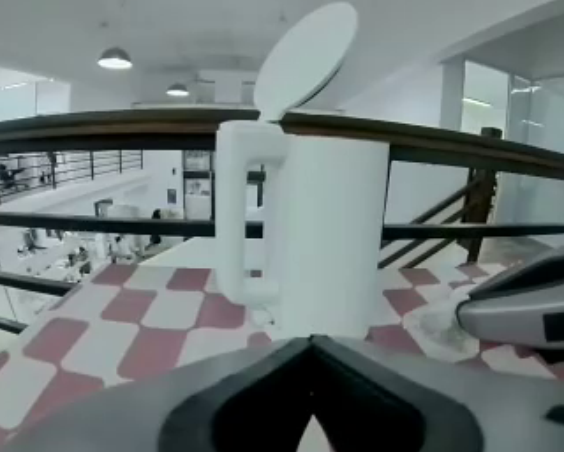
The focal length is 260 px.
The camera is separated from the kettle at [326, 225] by 24.0 cm.
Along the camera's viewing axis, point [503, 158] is 50.0 cm out.
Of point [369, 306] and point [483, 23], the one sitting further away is point [483, 23].
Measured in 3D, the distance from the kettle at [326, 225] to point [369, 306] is 12.2 cm.
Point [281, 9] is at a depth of 348.8 cm.
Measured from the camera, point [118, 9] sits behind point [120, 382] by 299.3 cm.
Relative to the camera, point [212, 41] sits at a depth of 444.9 cm.
